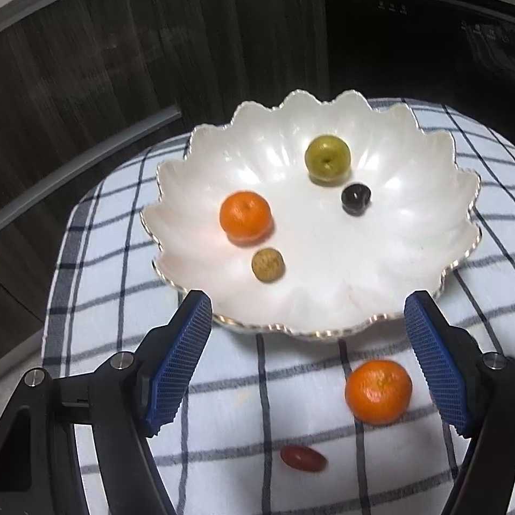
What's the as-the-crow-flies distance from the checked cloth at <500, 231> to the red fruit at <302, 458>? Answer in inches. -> About 10.5 inches
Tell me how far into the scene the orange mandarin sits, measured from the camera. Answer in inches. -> About 11.0 inches
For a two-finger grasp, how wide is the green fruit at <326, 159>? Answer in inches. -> About 1.8 inches
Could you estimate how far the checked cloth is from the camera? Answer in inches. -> About 11.3 inches
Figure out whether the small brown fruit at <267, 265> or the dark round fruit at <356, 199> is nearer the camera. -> The small brown fruit
